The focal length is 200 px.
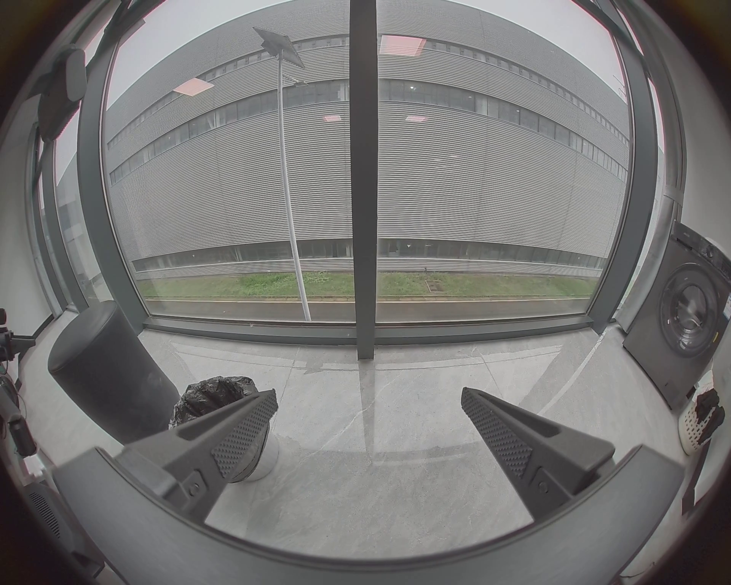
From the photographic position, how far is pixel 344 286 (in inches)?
30.66

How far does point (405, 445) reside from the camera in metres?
0.481

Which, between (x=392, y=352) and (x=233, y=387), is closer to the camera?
(x=233, y=387)

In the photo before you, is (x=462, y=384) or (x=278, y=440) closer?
(x=278, y=440)

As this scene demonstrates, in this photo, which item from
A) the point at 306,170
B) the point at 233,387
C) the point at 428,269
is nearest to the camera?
the point at 233,387

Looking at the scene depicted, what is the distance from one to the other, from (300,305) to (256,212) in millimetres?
413

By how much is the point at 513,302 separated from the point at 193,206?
56.86 inches

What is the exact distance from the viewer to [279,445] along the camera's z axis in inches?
18.65

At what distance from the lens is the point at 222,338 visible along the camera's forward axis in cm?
84.7

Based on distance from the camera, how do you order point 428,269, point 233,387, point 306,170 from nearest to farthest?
point 233,387 < point 306,170 < point 428,269

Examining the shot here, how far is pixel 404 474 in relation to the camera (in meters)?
0.411

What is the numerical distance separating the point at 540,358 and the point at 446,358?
1.505 feet

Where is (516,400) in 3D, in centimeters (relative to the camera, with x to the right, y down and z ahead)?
(53.9, 38.0, 55.2)

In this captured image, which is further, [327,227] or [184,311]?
[184,311]

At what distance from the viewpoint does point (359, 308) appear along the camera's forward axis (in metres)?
0.634

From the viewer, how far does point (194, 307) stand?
33.78 inches

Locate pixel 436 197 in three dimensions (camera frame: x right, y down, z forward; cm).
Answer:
(23.1, -31.3, 58.2)

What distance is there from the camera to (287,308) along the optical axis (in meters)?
0.842

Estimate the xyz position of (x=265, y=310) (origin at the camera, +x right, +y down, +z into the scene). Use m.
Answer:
(-0.457, 0.077, 0.853)

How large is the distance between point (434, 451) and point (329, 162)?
91.3 centimetres

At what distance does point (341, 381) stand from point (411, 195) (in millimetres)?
675

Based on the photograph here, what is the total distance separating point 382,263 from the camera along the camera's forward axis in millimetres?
720

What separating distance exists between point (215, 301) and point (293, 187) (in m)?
0.678
